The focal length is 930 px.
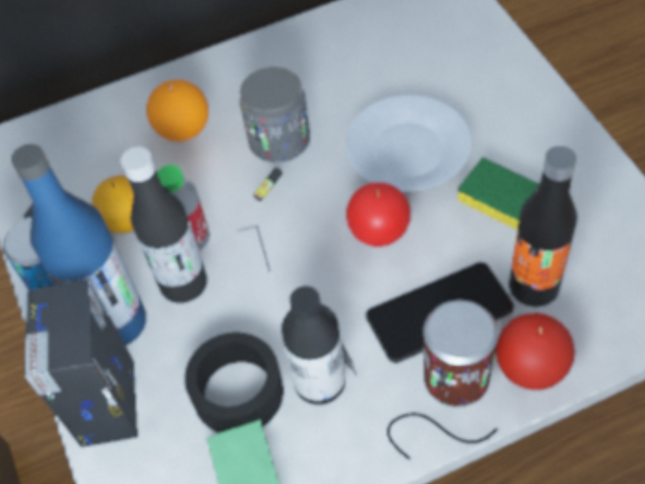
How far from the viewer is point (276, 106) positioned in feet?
3.76

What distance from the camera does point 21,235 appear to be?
3.395ft

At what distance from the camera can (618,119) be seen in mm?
2316

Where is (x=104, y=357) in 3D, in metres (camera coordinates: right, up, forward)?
(-0.216, -0.115, 0.925)

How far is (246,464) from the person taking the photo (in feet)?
3.12

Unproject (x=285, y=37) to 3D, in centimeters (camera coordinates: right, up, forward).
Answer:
(-5.3, 29.3, 135.8)

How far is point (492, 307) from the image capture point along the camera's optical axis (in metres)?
1.06

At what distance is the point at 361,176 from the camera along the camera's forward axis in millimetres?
1201

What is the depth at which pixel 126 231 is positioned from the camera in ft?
3.79

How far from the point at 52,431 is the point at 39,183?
3.968 ft

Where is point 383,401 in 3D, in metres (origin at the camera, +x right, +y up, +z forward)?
(0.067, -0.176, 1.018)

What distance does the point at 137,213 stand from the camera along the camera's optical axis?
988mm

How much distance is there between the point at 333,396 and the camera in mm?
1013

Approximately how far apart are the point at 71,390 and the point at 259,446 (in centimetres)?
19.9
